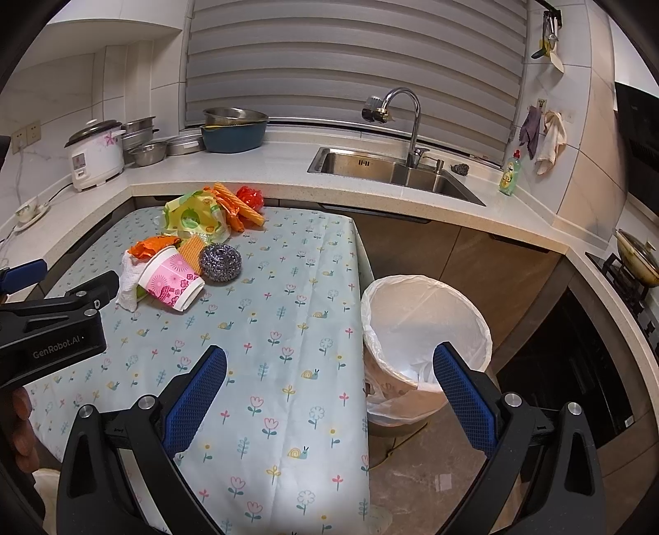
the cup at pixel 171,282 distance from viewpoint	32 cm.
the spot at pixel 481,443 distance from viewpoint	6 cm.
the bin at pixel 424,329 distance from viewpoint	54 cm.
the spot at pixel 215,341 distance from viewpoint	31 cm.
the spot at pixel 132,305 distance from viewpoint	31 cm.
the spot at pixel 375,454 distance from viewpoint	78 cm.
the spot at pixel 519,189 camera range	91 cm.
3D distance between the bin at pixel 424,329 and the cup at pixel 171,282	51 cm.
